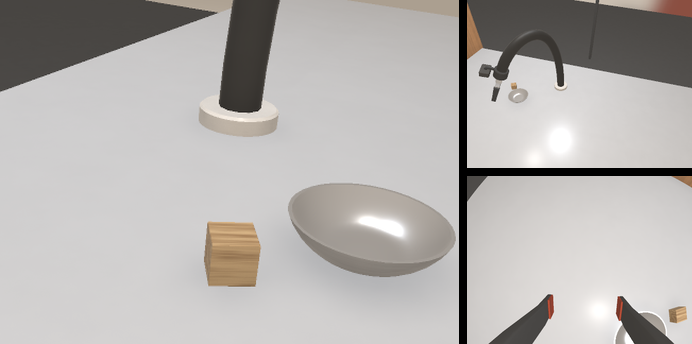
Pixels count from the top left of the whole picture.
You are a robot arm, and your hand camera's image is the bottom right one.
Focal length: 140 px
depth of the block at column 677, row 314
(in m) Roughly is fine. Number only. 0.25
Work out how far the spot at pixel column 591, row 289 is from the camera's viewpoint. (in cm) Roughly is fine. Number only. 30
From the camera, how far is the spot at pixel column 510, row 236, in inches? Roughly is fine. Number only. 14
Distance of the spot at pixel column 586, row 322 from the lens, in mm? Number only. 283
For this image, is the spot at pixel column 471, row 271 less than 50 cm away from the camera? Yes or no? Yes.
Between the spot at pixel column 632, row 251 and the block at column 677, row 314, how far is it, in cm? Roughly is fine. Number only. 19
